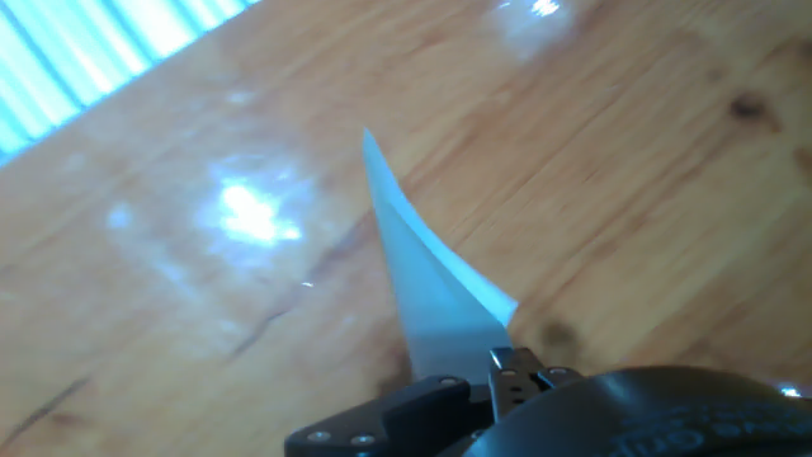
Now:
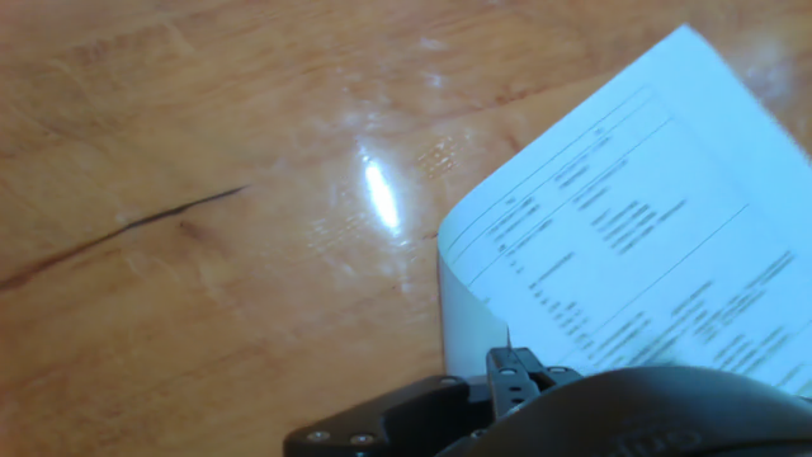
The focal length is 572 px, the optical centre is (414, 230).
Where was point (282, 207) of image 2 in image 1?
[113, 380]
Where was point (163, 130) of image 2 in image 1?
[7, 358]
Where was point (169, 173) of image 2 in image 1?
[23, 386]
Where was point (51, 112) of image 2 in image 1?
out of view
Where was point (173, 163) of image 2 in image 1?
[23, 378]
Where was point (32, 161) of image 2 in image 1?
out of view
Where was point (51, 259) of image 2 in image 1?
out of view
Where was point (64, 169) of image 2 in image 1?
out of view
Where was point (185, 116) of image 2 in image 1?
[20, 343]
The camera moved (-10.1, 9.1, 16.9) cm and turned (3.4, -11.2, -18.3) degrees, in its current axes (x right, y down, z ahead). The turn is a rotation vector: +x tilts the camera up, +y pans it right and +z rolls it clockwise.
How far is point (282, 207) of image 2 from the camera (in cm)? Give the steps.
In image 1: (113, 380)
Lens distortion: small
With the camera's turn undone = (113, 380) rotated by (-3.4, 11.2, 18.3) degrees = (206, 324)
Shift in y = 324 − 207 = 117 px
Pixels from centre = 324 − 230 = 94 px
Depth = (focal length × move down − pixels from centre × move ahead) / shift = (572 × 9.1 − 94 × 16.9) / 117 = (5205.2 − 1588.6) / 117 = 3616.6 / 117 = 30.9 cm
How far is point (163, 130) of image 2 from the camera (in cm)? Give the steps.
In image 1: (7, 358)
Lens distortion: small
With the camera's turn undone = (7, 358) rotated by (-3.4, 11.2, 18.3) degrees = (131, 273)
Shift in y = 273 − 130 = 143 px
Pixels from centre = 273 − 230 = 43 px
Depth = (focal length × move down − pixels from centre × move ahead) / shift = (572 × 9.1 − 43 × 16.9) / 143 = (5205.2 − 726.7) / 143 = 4478.5 / 143 = 31.3 cm
